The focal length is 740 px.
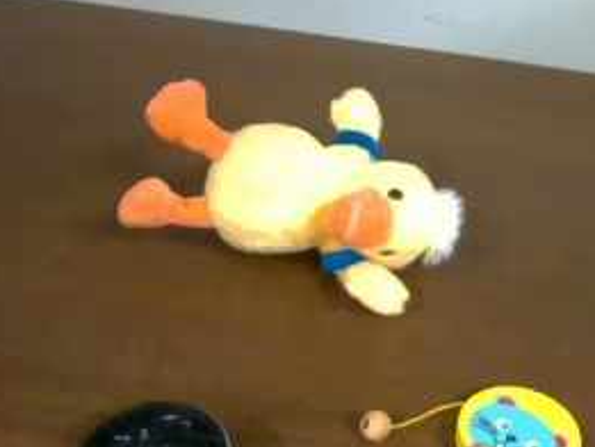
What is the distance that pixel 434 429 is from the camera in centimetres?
28.8

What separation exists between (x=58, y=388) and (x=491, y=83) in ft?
1.248

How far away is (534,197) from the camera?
0.428m

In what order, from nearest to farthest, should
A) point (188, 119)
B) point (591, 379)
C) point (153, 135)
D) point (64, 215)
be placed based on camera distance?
point (591, 379), point (188, 119), point (64, 215), point (153, 135)

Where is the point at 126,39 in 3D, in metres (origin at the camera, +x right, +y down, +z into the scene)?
(-0.120, -0.133, 0.599)

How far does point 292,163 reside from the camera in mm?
350

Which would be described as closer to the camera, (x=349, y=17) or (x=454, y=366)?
(x=454, y=366)

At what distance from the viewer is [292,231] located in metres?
0.352

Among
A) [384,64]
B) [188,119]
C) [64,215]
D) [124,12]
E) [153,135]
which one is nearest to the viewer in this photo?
[188,119]

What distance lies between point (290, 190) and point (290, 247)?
0.029m

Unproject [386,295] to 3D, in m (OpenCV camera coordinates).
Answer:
(0.041, 0.033, 0.337)

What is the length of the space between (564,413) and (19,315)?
0.778 feet

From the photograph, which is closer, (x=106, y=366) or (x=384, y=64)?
(x=106, y=366)

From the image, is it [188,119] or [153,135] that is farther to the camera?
[153,135]

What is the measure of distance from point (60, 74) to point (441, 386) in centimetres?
36.3

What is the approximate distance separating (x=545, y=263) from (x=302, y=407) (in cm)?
15.8

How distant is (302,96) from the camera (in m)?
0.529

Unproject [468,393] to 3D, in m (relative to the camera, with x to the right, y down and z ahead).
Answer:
(0.072, 0.072, 0.303)

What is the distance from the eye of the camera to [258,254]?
383mm

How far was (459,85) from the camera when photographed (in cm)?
54.9

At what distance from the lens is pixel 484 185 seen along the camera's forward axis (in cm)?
43.7

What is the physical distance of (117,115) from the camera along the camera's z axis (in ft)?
1.647

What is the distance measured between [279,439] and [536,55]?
0.419 metres
